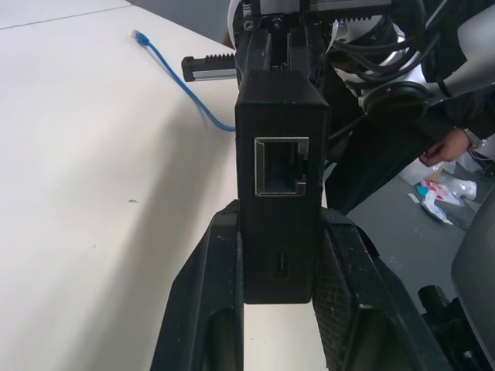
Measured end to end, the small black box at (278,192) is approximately 69 millimetres.
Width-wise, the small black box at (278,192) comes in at 20 millimetres.
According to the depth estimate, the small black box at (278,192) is 75 millimetres from the camera.
